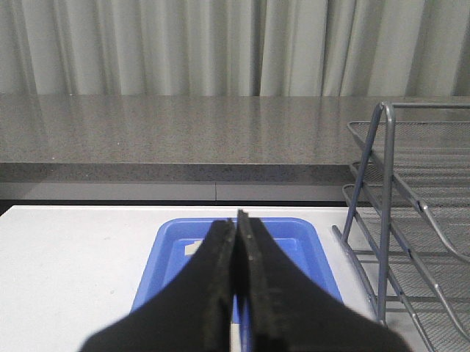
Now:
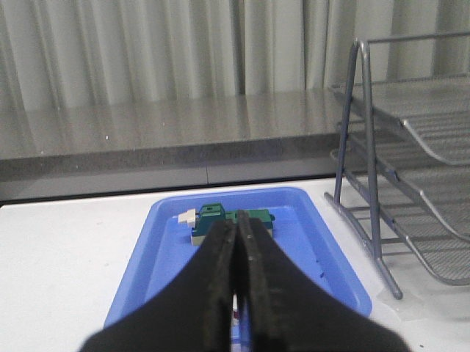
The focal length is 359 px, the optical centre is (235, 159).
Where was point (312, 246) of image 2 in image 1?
hidden
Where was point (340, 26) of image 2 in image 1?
[364, 34]
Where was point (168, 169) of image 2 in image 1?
[177, 184]
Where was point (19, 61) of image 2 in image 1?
[33, 43]
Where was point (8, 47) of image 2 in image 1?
[23, 27]
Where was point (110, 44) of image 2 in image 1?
[126, 32]
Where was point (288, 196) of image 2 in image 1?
[296, 228]
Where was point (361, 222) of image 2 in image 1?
[365, 266]
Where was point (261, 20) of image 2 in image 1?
[282, 20]
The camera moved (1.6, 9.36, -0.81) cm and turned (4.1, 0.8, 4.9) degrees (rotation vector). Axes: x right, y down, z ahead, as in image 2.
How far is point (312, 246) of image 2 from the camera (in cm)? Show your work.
Match in image 1: hidden, so can't triangulate
Estimated depth ≈ 50.0 cm
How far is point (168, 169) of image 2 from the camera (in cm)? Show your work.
Match in image 1: (177, 184)
Lens distortion: small
Without the rotation = (177, 184) rotated by (-4.1, -0.8, -4.9) degrees = (175, 215)
Shift in y = 215 − 169 = 46 px
Pixels from centre = 215 − 159 = 56 px
Depth = (focal length × move down − pixels from centre × move ahead) / shift = (359 × 9.36 − 56 × (-0.81)) / 46 = (3360.24 − (-45.36)) / 46 = 3405.6 / 46 = 74.0 cm
